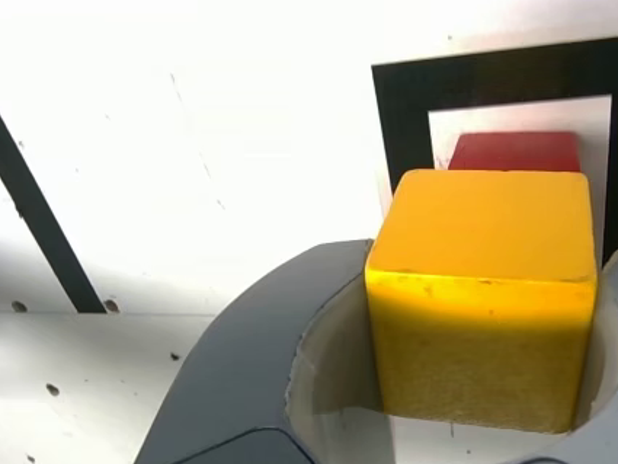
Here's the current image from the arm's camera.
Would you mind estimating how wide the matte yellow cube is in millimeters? Around 38 millimetres
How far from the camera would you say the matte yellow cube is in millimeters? Around 98 millimetres
